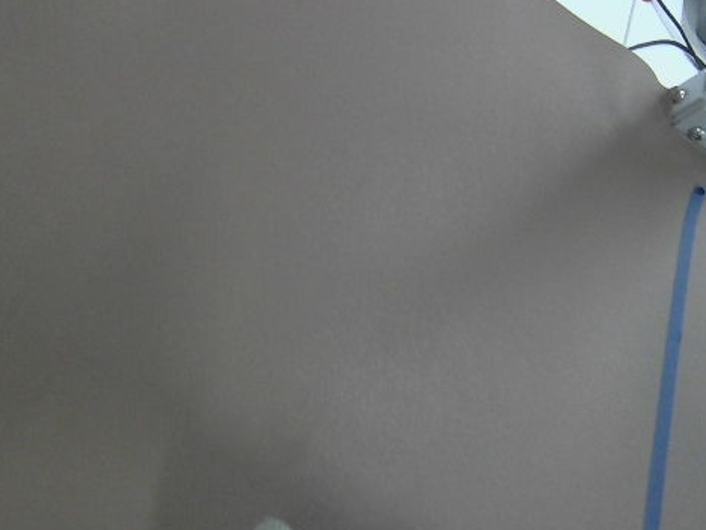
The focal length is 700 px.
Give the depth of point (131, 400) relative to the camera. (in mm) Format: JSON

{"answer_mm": 232}

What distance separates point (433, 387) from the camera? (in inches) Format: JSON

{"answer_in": 11.5}

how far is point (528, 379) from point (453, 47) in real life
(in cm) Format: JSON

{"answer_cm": 17.7}

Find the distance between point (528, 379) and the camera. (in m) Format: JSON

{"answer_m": 0.318}

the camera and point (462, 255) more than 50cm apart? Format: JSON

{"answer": false}

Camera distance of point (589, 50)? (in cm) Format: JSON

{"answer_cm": 42.9}

